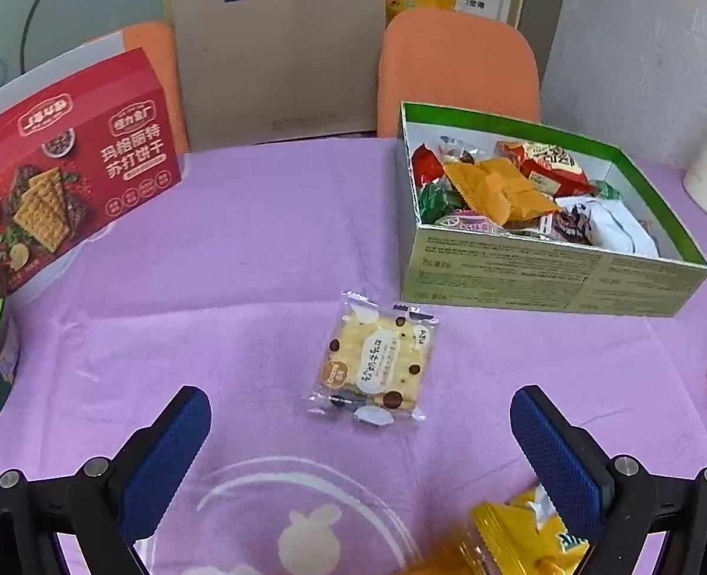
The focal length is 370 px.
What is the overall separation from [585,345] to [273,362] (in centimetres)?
22.6

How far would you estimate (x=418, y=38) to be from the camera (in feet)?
1.829

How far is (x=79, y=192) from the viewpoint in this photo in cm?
25.9

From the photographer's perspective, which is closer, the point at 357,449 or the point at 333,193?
the point at 357,449

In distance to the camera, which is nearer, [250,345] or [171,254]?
[250,345]

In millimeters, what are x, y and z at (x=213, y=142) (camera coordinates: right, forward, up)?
(-302, 699, 310)

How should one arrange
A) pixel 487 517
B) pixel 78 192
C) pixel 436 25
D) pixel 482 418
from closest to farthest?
1. pixel 487 517
2. pixel 482 418
3. pixel 78 192
4. pixel 436 25

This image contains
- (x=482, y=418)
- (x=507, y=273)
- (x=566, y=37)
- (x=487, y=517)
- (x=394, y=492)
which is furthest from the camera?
(x=566, y=37)

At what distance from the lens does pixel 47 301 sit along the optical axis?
0.772ft

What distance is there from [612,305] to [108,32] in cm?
123.0

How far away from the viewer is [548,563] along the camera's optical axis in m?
0.105

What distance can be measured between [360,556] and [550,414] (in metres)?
0.128

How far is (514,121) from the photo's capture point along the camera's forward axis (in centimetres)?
34.1

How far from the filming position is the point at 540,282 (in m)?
0.230

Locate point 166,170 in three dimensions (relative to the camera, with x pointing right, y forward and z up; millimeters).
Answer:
(-193, 326, 120)

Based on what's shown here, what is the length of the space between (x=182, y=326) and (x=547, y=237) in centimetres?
28.3

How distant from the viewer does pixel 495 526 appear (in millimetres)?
126

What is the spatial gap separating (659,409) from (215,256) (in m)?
0.375

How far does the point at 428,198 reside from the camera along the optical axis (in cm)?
28.8

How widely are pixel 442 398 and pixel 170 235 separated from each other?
10.12 inches

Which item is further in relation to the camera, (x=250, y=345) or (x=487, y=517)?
(x=250, y=345)

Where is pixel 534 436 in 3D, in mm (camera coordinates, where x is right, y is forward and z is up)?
(51, 88, -42)

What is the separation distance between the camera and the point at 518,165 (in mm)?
305
